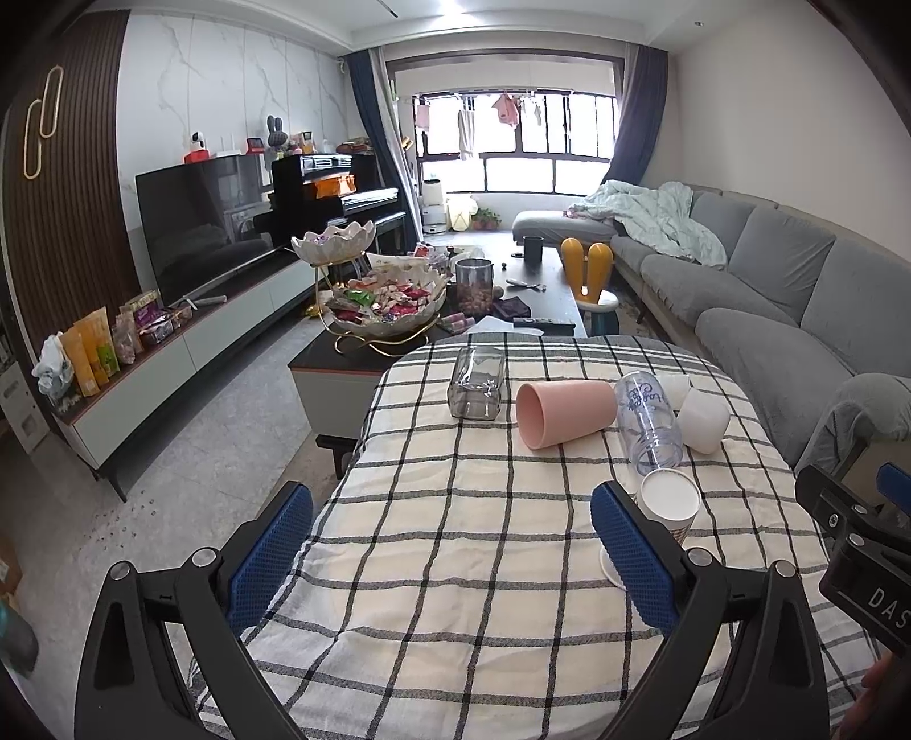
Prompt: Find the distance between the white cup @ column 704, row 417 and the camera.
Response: About 32.9 cm

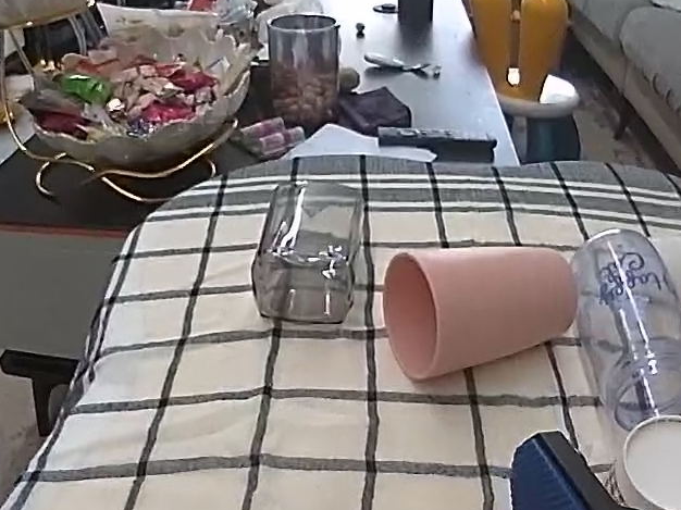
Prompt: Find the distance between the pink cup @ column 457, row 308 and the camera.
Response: About 34.8 cm

